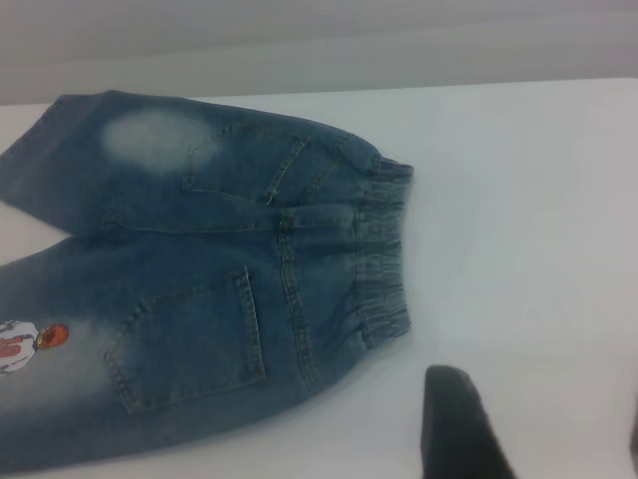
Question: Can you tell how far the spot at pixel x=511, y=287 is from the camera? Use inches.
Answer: approx. 20.8 in

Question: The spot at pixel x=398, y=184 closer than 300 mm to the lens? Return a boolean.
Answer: false

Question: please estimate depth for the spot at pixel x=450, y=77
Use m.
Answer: approx. 0.788 m

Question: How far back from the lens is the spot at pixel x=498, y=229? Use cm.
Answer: approx. 57.5 cm

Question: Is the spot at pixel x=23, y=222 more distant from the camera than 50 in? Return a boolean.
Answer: false

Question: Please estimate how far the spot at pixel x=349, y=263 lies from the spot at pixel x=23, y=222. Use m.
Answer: approx. 0.370 m

